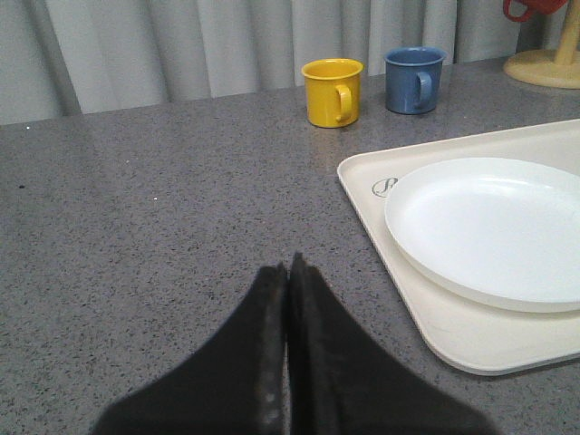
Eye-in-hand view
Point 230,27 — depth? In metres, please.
That's 0.652 m.

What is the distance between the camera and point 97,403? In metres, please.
About 0.266 m.

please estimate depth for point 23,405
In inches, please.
Around 10.5 in.

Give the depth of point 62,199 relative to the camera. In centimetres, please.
Close to 47.0 cm.

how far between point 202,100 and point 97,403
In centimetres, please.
About 51.4 cm.

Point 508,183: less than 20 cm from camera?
no

